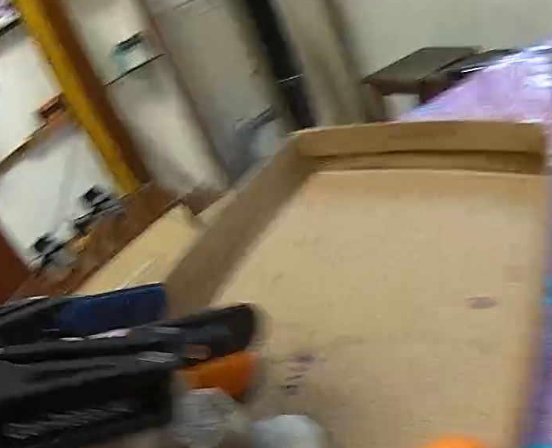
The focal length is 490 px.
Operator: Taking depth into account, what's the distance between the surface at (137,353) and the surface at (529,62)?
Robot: ~52.8 cm
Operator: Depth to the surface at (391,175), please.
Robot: ~36.5 cm
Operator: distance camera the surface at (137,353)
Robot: ~13.3 cm
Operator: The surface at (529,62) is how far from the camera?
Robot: ~48.7 cm
